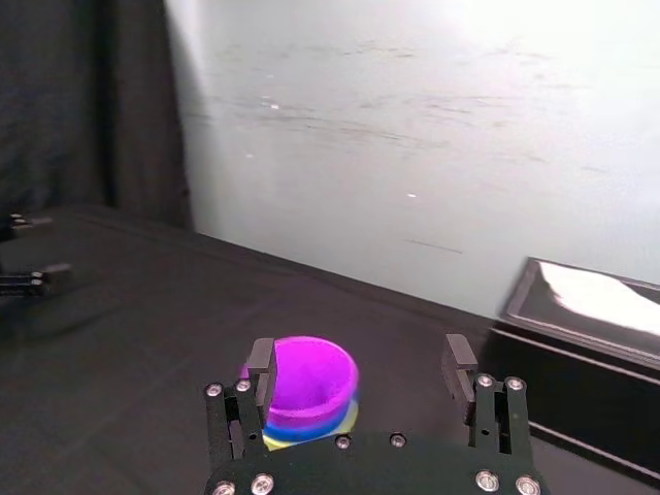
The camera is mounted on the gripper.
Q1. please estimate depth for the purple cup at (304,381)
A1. 263 mm.

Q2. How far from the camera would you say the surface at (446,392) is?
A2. 361 mm.

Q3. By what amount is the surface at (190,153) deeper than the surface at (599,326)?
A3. 754 mm.

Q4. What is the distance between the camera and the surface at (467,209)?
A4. 695 mm.

